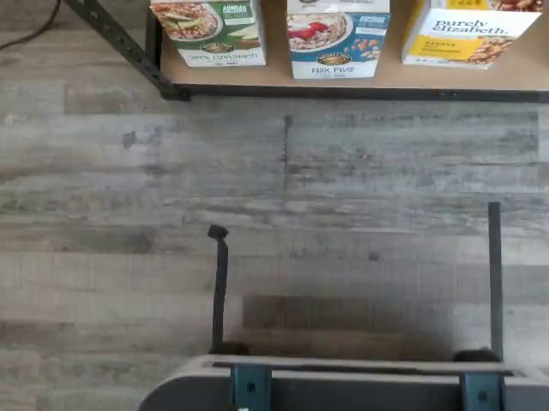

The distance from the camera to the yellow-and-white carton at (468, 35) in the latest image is 68.5 cm.
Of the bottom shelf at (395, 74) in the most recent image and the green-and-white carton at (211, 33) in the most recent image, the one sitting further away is the bottom shelf.
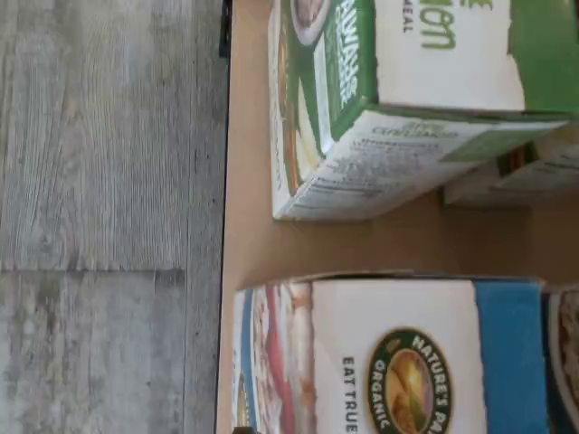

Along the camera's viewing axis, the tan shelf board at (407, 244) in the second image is 34.5 cm out.
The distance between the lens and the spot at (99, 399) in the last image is 38.6 cm.
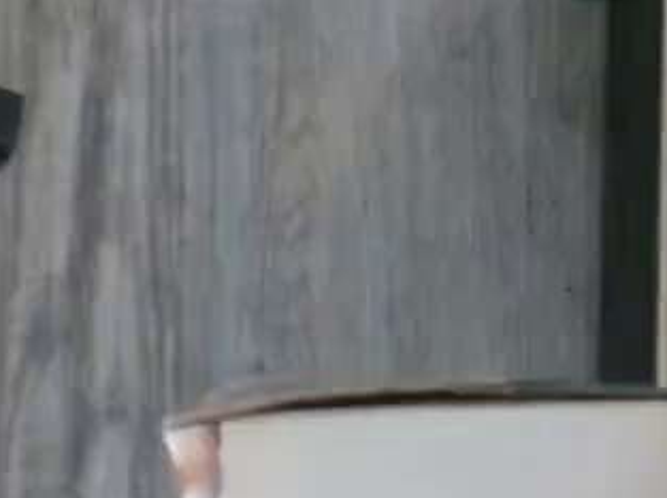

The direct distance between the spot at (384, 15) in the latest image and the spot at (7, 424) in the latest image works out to 22.0 cm.
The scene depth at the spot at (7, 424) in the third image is 48.8 cm.
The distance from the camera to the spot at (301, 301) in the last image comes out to 50.4 cm.
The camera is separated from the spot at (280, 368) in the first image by 60.6 cm.
